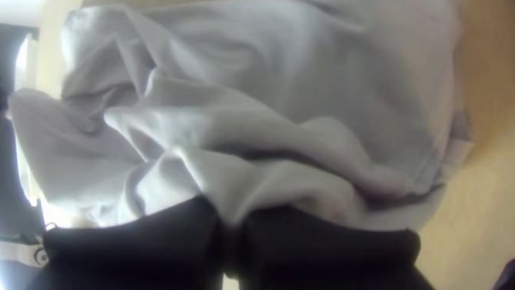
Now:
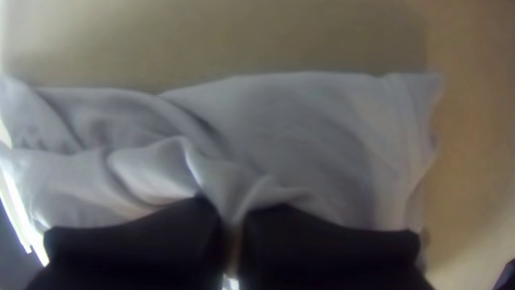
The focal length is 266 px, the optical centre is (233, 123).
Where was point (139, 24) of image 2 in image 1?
out of view
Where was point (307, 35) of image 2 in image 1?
out of view
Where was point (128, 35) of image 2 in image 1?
out of view
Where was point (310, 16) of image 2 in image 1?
out of view
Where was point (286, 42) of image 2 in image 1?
out of view
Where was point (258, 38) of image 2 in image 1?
out of view
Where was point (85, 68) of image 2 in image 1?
out of view
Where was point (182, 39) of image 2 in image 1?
out of view
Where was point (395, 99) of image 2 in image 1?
out of view
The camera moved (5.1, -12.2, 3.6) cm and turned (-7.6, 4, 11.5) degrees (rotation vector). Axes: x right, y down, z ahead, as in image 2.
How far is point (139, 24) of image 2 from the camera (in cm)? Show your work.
In image 1: out of view, so can't triangulate
Estimated depth: about 16.5 cm
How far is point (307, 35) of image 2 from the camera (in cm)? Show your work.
In image 1: out of view, so can't triangulate
Estimated depth: about 12.0 cm
